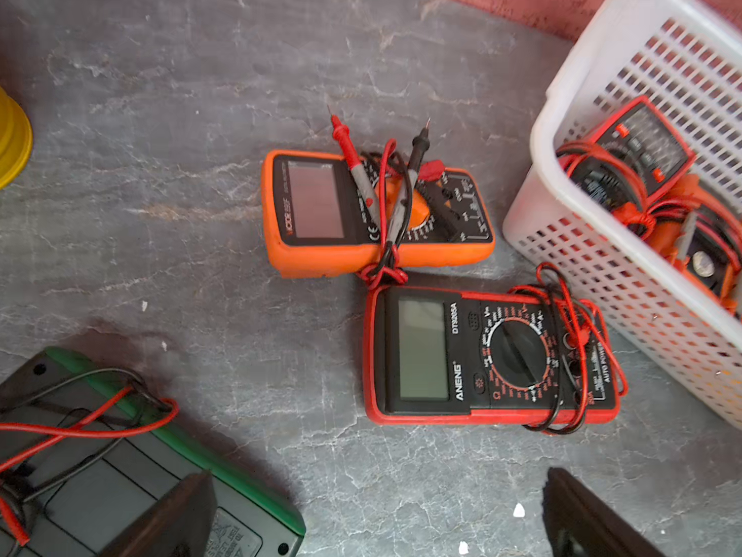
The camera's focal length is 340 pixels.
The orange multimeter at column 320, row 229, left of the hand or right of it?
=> Left.
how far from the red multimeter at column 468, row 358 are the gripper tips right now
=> Approximately 6 inches.
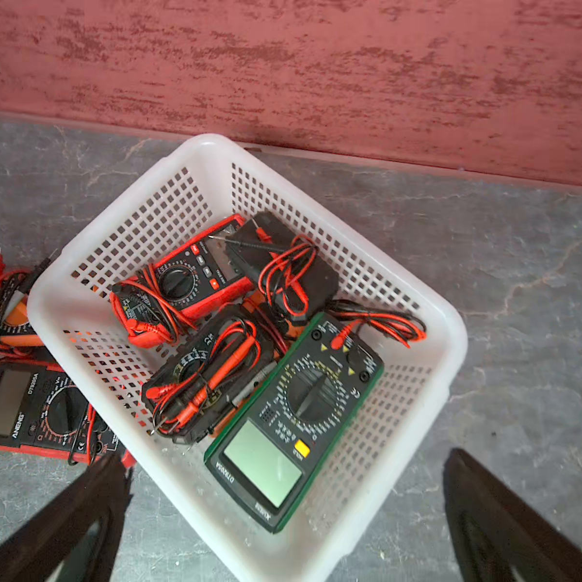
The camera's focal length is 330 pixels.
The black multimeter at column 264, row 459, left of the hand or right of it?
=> Left.
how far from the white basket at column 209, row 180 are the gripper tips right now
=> Approximately 14 inches.
